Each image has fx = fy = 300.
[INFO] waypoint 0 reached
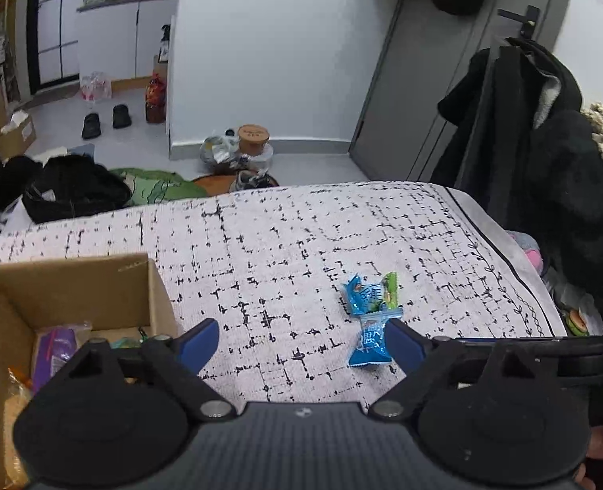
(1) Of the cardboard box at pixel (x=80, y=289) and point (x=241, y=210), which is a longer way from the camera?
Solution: point (x=241, y=210)
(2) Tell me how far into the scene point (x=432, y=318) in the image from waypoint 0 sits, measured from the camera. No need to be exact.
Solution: 0.30 m
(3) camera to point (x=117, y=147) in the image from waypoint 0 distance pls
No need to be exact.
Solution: 1.20 m
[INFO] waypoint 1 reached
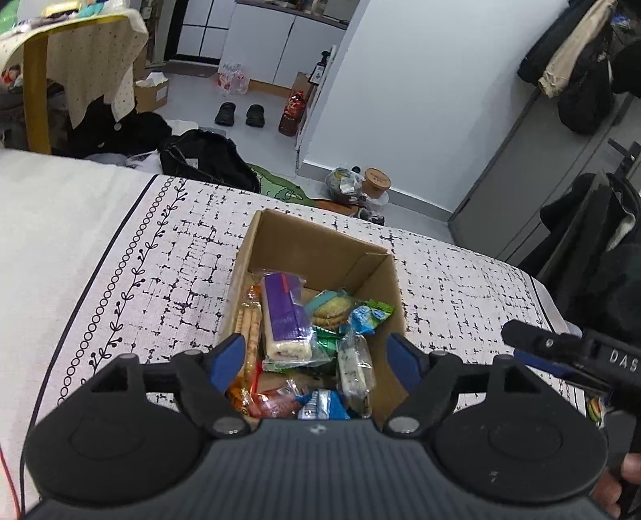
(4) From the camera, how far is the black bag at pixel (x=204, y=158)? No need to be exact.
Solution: 0.92 m
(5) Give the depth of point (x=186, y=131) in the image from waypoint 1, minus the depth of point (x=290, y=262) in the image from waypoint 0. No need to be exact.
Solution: 0.67 m
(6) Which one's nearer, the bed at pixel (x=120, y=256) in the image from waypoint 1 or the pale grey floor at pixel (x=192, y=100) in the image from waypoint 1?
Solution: the bed
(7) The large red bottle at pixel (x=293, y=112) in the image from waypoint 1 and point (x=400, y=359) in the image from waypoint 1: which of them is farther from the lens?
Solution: the large red bottle at pixel (x=293, y=112) in the image from waypoint 1
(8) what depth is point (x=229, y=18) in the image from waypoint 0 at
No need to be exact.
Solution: 0.85 m
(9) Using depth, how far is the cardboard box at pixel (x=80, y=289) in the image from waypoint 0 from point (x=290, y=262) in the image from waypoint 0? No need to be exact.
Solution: 0.22 m
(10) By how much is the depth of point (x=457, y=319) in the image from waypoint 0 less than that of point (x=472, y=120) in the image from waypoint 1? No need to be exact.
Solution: 0.88 m
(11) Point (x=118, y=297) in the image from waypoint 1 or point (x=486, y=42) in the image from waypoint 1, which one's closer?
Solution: point (x=118, y=297) in the image from waypoint 1
